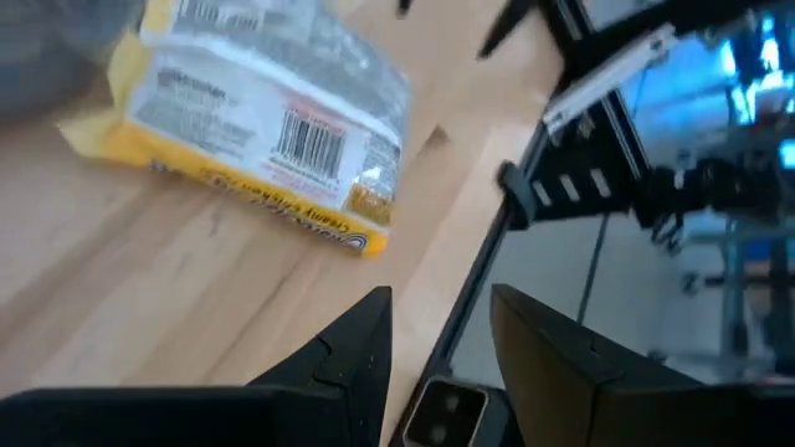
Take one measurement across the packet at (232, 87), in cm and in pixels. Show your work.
True size: about 12.7 cm
Endpoints: (117, 46), (404, 149)
Size in the image = sqrt((404 - 117)^2 + (149 - 46)^2) = 305 px
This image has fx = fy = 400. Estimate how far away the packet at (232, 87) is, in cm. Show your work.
Depth = focal length * true size / size in the image = 400 * 12.7 / 305 = 16.7 cm
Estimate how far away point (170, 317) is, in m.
0.161
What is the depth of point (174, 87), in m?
0.149
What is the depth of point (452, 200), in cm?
29.5
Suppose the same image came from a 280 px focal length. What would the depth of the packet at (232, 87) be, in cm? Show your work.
Depth = focal length * true size / size in the image = 280 * 12.7 / 305 = 11.7 cm
